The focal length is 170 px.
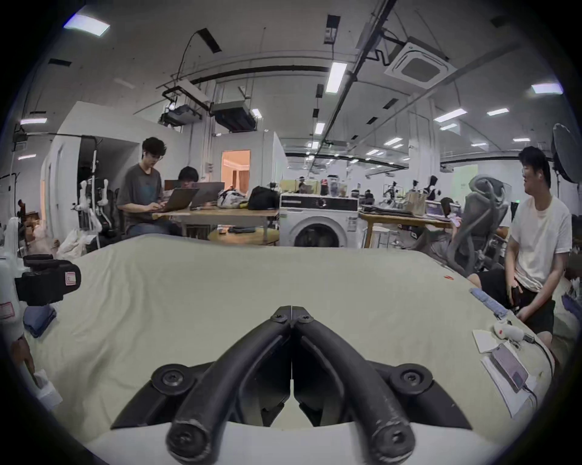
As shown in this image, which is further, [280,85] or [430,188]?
[280,85]

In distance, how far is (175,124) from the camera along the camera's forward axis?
4.317 meters

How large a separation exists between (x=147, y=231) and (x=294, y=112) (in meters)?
8.260

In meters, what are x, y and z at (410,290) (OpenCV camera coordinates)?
(0.424, 0.203, 0.492)

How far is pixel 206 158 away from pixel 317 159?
4.979m

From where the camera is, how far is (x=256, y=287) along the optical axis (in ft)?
1.745

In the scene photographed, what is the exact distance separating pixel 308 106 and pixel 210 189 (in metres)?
7.731

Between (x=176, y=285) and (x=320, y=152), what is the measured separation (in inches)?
335.52

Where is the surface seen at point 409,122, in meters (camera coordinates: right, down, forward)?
(4.516, -4.218, 4.649)

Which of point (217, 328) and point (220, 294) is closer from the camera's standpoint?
point (217, 328)

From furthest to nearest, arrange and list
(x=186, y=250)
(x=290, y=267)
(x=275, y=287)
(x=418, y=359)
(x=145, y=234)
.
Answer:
(x=145, y=234) → (x=186, y=250) → (x=290, y=267) → (x=275, y=287) → (x=418, y=359)

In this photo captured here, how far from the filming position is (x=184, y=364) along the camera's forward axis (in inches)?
8.39

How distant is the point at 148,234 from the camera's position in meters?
1.035

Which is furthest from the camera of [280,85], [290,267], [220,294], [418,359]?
[280,85]

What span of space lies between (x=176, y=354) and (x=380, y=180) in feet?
27.462

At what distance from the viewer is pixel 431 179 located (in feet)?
9.879

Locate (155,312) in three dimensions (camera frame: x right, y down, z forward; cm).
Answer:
(-35.3, 20.9, 32.8)

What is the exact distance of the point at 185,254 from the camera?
757mm

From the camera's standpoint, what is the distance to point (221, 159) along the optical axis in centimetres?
571.4

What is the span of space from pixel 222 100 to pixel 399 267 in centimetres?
730.3

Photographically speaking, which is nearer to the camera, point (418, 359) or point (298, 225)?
point (418, 359)

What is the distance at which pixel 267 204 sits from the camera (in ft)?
3.958

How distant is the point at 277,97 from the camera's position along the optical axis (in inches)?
230.08
